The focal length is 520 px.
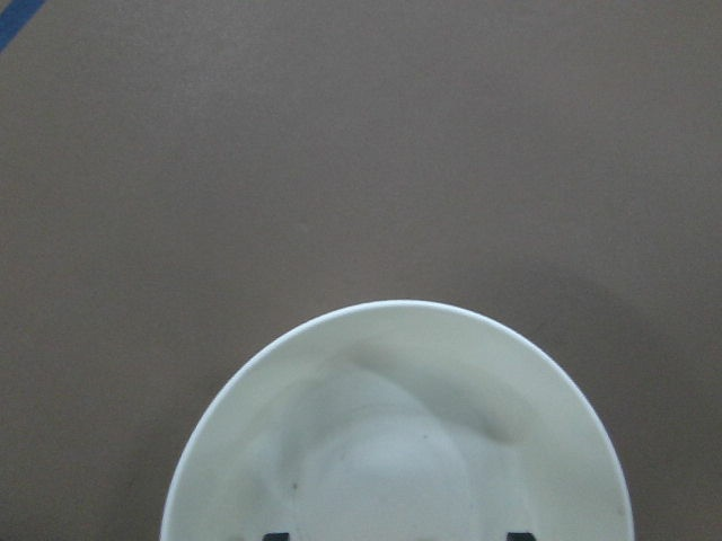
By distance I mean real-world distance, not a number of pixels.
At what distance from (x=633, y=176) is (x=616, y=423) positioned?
95 mm

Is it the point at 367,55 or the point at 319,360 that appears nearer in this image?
the point at 319,360

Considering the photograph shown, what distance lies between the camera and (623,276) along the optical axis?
0.199 metres

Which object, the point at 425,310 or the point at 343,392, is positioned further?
the point at 343,392

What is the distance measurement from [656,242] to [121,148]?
0.204m

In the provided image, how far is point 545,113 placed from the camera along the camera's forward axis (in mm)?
208

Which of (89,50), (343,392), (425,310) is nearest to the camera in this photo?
(425,310)

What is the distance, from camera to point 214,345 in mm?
180

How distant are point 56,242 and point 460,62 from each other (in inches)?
6.50

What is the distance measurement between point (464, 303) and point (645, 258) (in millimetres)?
74

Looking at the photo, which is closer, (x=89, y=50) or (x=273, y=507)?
(x=273, y=507)

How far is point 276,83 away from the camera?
0.657ft

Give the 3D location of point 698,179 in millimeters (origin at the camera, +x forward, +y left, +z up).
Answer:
(209, -135, 38)

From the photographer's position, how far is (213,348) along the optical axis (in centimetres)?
18.0

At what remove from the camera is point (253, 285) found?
185mm

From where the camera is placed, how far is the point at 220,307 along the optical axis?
0.183 meters

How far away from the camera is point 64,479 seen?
16.8 cm

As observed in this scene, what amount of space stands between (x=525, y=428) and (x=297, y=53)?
6.27 inches

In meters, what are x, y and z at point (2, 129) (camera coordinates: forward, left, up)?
(0.187, 0.129, 0.052)

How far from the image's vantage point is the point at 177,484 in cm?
13.3

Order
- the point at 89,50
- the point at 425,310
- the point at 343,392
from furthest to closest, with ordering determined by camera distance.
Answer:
the point at 89,50, the point at 343,392, the point at 425,310

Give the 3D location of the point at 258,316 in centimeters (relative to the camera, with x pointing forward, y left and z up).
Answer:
(18.4, 3.6, -1.5)

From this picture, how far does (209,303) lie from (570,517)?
134 mm
